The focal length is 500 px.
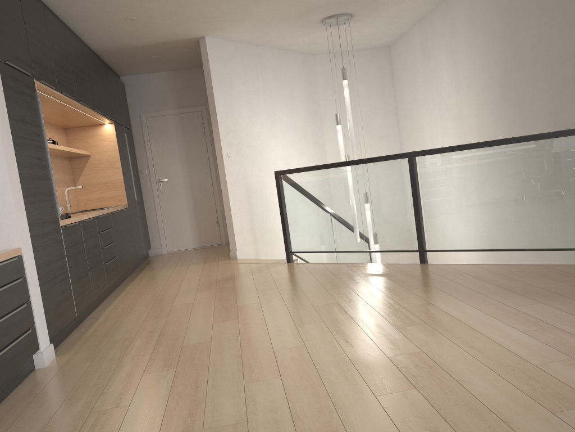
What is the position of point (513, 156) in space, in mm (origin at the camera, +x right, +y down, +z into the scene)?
(1764, -462, 3886)

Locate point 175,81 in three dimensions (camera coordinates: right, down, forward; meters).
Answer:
(-1.68, -2.01, 7.46)

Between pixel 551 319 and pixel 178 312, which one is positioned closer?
pixel 551 319

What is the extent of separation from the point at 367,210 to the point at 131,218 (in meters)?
3.22

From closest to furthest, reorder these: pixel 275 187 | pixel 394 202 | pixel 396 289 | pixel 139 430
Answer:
pixel 139 430 < pixel 396 289 < pixel 394 202 < pixel 275 187

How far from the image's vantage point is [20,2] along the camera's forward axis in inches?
142

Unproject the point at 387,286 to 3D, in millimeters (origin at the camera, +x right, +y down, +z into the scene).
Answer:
(768, 543, 3837)

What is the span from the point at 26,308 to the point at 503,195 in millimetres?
3501

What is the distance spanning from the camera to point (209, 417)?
82.7 inches

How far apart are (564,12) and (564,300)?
239 cm

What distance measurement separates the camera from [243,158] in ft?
20.8

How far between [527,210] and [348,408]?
2607 mm

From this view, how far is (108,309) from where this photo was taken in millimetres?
4370

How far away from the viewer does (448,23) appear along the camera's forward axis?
5.82 meters

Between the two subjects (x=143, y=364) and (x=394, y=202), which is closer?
(x=143, y=364)

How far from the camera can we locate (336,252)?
5.03 m

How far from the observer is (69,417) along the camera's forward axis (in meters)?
2.30

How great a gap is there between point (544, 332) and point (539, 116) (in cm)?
260

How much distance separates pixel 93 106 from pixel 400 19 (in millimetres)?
3922

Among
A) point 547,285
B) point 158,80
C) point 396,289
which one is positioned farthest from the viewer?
point 158,80

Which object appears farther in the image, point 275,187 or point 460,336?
point 275,187

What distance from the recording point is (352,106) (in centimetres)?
781

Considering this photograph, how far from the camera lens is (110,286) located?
16.7 feet
